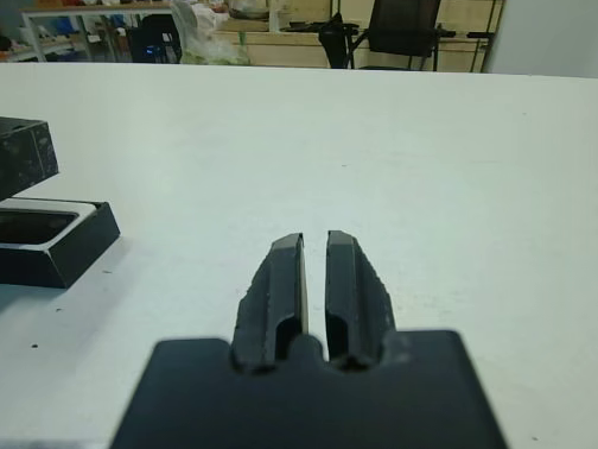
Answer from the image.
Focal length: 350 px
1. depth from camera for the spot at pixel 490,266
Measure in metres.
About 0.181m.
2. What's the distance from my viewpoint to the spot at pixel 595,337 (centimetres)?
About 13.9cm.
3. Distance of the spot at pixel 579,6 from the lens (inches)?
About 79.6in.
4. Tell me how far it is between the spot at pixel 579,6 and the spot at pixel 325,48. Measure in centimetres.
About 148.1cm.
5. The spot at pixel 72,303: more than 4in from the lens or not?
Yes.
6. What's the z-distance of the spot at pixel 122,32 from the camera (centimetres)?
About 395.1cm.
